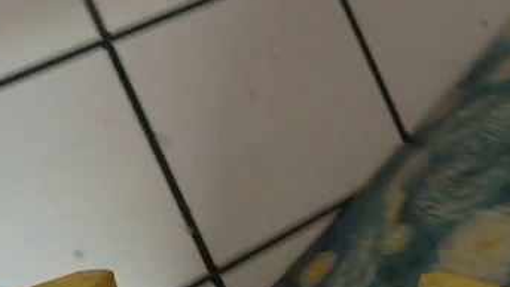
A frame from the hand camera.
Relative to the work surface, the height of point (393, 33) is 0.0 cm.
